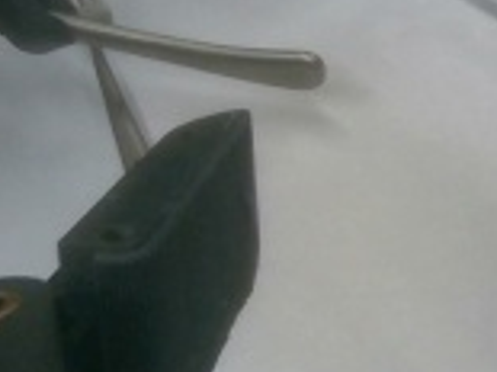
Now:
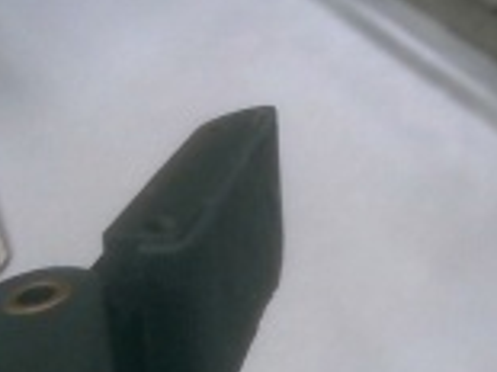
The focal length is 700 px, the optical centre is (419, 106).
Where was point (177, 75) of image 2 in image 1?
[326, 60]
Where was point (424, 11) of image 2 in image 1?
out of view
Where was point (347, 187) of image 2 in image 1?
out of view
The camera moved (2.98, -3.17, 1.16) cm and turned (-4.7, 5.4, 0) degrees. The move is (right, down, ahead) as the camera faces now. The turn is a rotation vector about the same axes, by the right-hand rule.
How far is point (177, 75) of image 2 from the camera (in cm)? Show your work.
Same point in image 1: (326, 60)
Lens distortion: small
Corrected for the turn = (326, 60) rotated by (4.7, -5.4, 0) degrees = (257, 1)
Shift in x = 257 - 177 = 80 px
Pixels from centre = 257 - 419 = -162 px
Depth = (focal length × move right - pixels from centre × move ahead) / shift = (700 × 2.98 - (-162) × 1.16) / 80 = (2086 - (-187.92)) / 80 = 2273.92 / 80 = 28.4 cm
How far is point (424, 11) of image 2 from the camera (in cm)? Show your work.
Same point in image 1: out of view, so can't triangulate
Depth ≈ 28.3 cm
